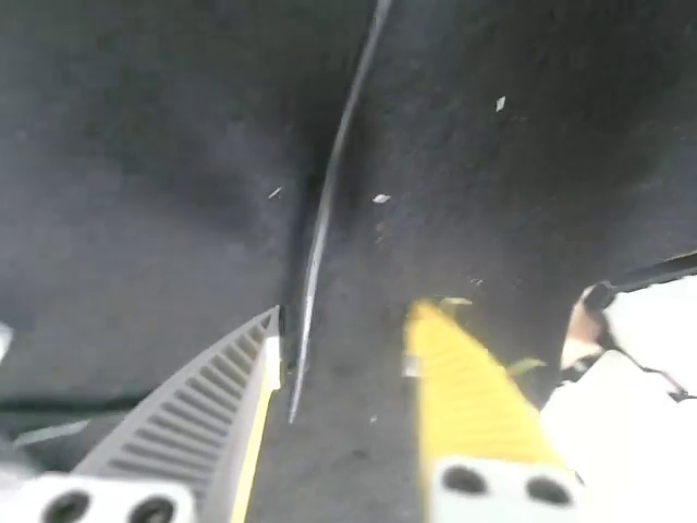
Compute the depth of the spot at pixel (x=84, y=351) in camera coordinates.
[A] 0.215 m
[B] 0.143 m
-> B
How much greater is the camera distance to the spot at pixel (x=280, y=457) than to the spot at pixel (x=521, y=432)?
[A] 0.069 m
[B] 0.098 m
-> B
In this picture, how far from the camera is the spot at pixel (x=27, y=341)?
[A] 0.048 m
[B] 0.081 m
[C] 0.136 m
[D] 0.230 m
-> C
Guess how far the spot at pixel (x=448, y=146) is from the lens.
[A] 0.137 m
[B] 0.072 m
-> A
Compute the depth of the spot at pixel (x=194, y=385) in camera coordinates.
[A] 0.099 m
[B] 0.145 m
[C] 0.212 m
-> A
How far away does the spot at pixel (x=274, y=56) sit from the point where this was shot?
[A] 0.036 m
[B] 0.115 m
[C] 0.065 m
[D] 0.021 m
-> B
